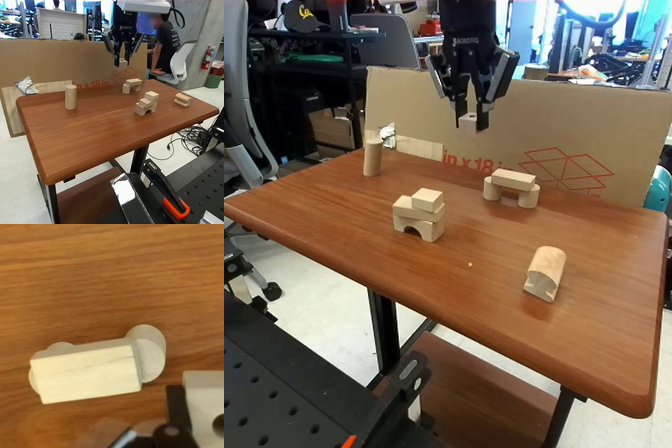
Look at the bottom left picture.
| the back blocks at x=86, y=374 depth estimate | 0.237 m. |
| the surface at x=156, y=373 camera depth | 0.247 m. |
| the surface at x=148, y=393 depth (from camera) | 0.284 m. |
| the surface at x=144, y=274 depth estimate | 0.261 m. |
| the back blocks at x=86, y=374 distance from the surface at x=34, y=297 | 0.071 m. |
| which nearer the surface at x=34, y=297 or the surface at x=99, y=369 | The surface at x=99, y=369. |
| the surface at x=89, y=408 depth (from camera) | 0.295 m. |
